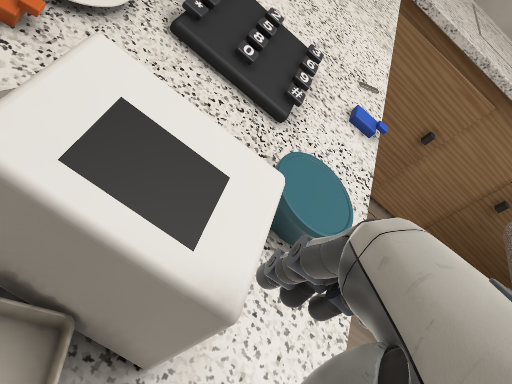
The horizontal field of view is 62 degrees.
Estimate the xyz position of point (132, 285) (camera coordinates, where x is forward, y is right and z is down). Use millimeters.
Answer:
(247, -71, 54)

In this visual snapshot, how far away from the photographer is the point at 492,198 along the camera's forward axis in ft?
7.057

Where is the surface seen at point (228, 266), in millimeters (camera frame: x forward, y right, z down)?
(262, -17, 45)

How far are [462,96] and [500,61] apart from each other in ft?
0.700

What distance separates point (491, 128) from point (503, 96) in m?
0.160

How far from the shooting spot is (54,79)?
257 millimetres

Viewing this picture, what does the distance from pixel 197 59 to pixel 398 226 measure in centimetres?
49.9

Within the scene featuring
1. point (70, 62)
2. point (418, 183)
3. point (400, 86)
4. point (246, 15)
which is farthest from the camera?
point (418, 183)

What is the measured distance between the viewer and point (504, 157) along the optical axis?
2012 mm

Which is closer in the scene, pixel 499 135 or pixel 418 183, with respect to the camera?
pixel 499 135

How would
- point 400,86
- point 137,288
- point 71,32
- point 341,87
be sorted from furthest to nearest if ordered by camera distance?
1. point 400,86
2. point 341,87
3. point 71,32
4. point 137,288

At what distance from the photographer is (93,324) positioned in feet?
0.971

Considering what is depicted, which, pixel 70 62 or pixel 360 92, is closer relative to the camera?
pixel 70 62

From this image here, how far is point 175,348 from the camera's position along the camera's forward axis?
11.27 inches

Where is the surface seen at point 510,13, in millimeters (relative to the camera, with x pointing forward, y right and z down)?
(2427, 1439, -1009)

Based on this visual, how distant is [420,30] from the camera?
1772mm

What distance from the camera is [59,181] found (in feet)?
0.739

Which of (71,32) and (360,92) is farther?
(360,92)

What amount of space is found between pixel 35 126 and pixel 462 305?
22.5 centimetres

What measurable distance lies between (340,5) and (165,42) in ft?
2.015

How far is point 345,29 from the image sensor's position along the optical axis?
95.6cm

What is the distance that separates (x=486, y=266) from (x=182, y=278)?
8.552 ft

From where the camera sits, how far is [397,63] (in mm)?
1869
